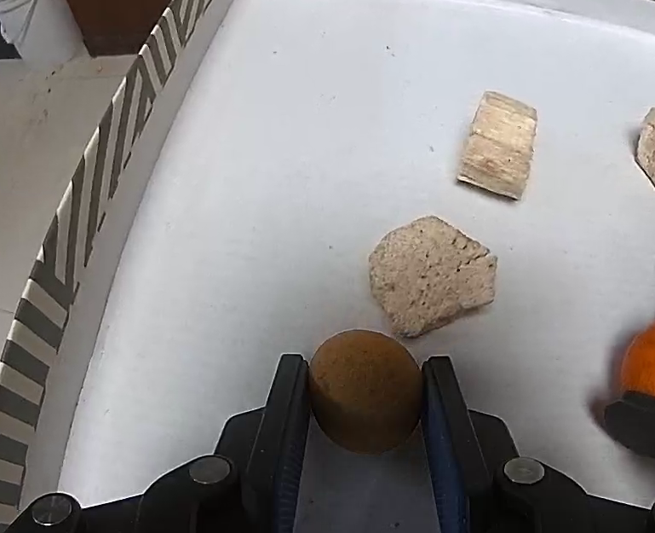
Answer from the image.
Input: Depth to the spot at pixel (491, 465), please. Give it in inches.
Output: 3.2 in
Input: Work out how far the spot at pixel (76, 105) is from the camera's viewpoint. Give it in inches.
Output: 54.4 in
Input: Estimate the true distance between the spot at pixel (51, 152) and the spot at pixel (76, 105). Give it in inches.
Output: 7.1 in
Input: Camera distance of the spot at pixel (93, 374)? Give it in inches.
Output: 5.0 in
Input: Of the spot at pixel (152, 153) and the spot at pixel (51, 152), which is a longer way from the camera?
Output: the spot at pixel (51, 152)
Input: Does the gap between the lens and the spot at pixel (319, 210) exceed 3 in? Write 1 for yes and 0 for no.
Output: 1
